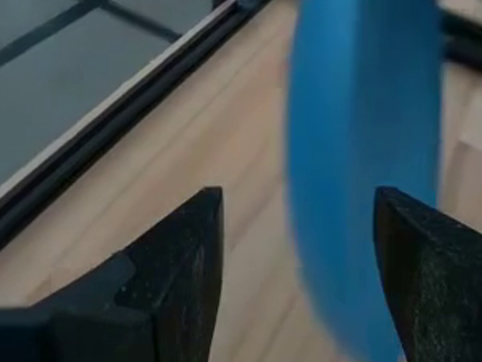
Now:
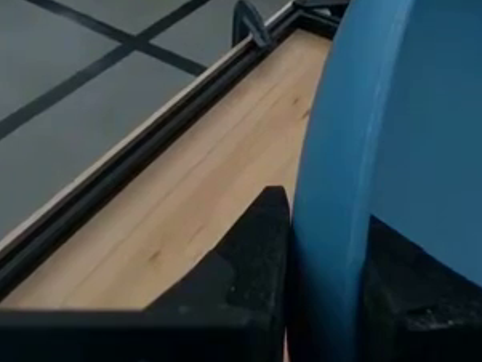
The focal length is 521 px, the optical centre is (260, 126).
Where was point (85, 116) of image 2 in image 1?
[42, 74]
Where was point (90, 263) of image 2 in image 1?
[76, 228]
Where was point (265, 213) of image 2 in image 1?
on the gripper
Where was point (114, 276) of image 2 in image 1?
[102, 242]
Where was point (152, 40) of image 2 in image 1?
out of view
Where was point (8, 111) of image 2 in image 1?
out of view
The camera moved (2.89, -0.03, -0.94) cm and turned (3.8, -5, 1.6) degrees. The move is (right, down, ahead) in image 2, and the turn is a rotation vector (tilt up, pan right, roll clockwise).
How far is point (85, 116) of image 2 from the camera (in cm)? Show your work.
Same point in image 1: (42, 74)
Lens distortion: small
Without the rotation = (42, 74) rotated by (-3.8, 5, -1.6) degrees = (94, 115)
Parallax in x = 94 − 85 = 9 px, too small to triangulate
Depth ≈ 178.4 cm
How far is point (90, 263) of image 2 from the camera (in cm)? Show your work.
Same point in image 1: (76, 228)
Lens distortion: small
Without the rotation = (76, 228) rotated by (-3.8, 5, -1.6) degrees = (127, 266)
Parallax in x = 127 − 90 = 37 px
Pixels from centre = 127 − 260 = -133 px
Depth = (focal length × move right − pixels from centre × move ahead) ÷ parallax = (521 × 2.89 − (-133) × (-0.94)) ÷ 37 = (1505.69 − 125.02) ÷ 37 = 1380.67 ÷ 37 = 37.3 cm
